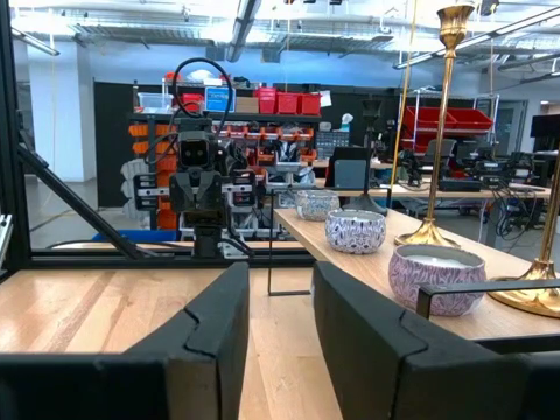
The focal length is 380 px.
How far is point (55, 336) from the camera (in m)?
0.489
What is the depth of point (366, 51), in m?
4.777
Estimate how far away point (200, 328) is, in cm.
6.6
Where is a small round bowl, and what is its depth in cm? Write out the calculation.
Position in the image: (354, 226)
Opposite edges: (326, 232), (385, 232)
Apparent size = 385 - 326 = 59 px
Actual size ≈ 5.9 cm
Depth = focal length × actual size / apparent size = 380 × 5.9 / 59 = 38.0 cm
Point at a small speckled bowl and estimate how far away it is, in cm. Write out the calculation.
Position in the image: (317, 202)
Opposite edges: (295, 205), (338, 205)
Apparent size = 338 - 295 = 43 px
Actual size ≈ 5.9 cm
Depth = focal length × actual size / apparent size = 380 × 5.9 / 43 = 52.1 cm
